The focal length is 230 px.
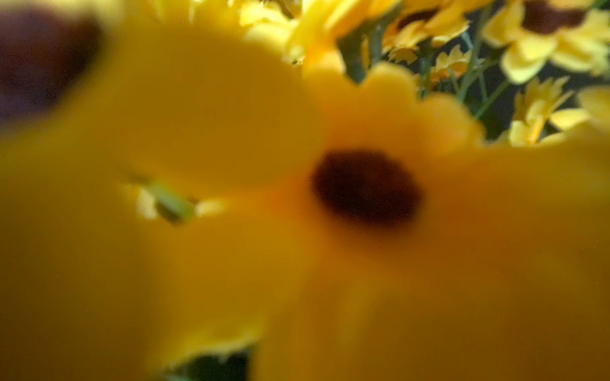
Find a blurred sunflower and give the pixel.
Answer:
[364,187]

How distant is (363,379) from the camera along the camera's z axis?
0.150ft

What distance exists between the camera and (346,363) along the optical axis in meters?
0.048

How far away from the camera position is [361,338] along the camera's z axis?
6.4cm

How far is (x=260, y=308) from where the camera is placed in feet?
0.221

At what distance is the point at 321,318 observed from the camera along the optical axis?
0.069 m
